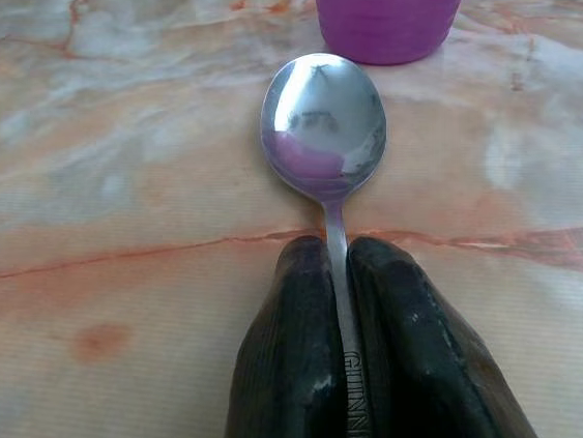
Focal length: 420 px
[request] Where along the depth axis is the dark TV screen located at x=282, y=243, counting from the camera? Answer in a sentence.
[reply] I can't answer that: there isn't a dark TV screen in the photo.
[request] I'm trying to tell which is farther from the camera, the spot at x=232, y=404 or the spot at x=70, y=266. Answer in a sentence.
[reply] Measured from the camera, the farther of the spot at x=232, y=404 and the spot at x=70, y=266 is the spot at x=70, y=266.
[request] At what distance from the camera does the spot at x=416, y=295 appear? Use a full sentence.
[reply] The distance between the camera and the spot at x=416, y=295 comes out to 75 millimeters.
